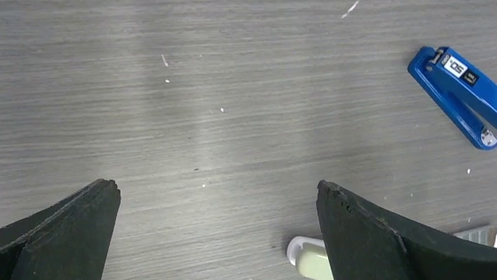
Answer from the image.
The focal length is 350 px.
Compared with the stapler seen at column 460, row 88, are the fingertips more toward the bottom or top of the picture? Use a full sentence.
The fingertips are closer to the bottom edge than the stapler seen at column 460, row 88.

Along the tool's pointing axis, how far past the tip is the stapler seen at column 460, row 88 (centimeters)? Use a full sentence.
Looking down the gripper's axis, the fingertips are behind the stapler seen at column 460, row 88 by 17.0 cm.

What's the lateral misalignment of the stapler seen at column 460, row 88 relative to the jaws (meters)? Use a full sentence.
The side offset from the fingertips to the stapler seen at column 460, row 88 works out to 0.235 m to the right.

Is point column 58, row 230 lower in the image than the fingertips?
Yes.

